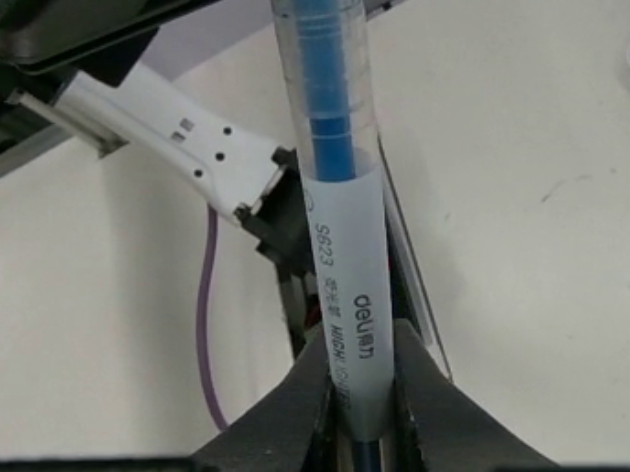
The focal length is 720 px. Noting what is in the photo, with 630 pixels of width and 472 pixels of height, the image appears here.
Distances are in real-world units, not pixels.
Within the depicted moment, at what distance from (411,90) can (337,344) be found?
0.576 meters

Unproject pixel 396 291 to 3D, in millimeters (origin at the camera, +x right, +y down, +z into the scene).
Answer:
(66, 45, 576)

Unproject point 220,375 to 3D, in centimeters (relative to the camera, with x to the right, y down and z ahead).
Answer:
(-8.1, 12.2, 64.1)

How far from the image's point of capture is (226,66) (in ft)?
2.533

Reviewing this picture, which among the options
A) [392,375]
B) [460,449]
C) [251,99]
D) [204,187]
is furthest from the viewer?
[251,99]

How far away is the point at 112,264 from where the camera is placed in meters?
0.759

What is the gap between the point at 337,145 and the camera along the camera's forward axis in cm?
8.9

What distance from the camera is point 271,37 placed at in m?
0.753

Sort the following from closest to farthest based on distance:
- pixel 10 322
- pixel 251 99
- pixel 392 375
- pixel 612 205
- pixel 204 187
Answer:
pixel 392 375 → pixel 204 187 → pixel 612 205 → pixel 251 99 → pixel 10 322

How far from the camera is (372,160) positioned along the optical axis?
0.091 metres

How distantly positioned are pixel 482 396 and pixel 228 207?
22.8cm

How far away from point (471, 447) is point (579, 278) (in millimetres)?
470

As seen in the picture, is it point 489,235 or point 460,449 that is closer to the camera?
point 460,449

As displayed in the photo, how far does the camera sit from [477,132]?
603 millimetres

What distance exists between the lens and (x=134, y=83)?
1.560 ft

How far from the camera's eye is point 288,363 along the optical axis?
0.611 meters

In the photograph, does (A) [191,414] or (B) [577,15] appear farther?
(A) [191,414]

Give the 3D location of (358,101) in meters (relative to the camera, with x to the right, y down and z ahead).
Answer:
(0.005, -0.016, 0.086)

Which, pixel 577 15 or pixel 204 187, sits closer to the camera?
pixel 204 187

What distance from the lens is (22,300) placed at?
2.659 feet

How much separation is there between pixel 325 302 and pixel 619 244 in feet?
1.514

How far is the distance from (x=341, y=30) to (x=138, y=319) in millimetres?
663

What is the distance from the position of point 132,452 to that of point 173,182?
10.58 inches
